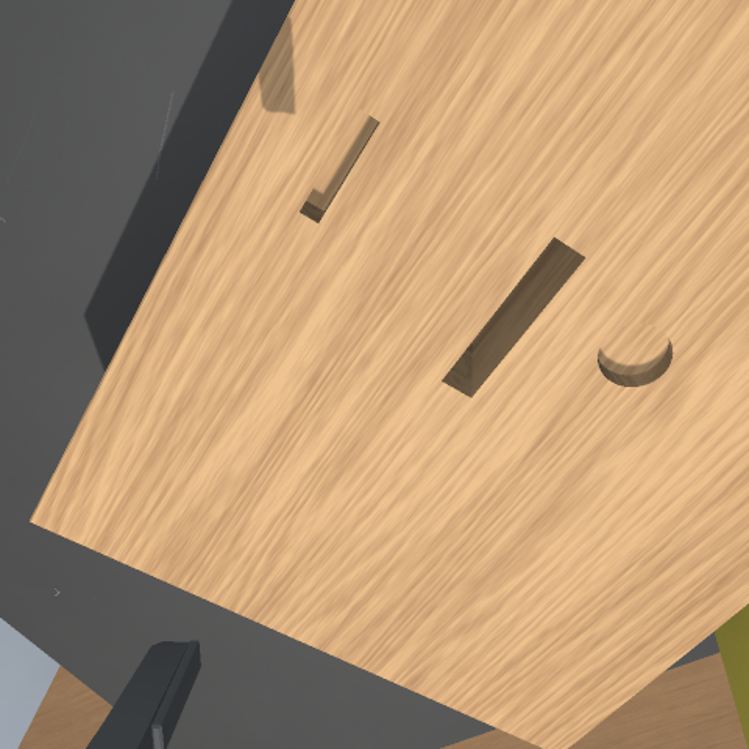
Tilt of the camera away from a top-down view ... 33 deg
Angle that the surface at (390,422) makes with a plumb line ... 90 deg
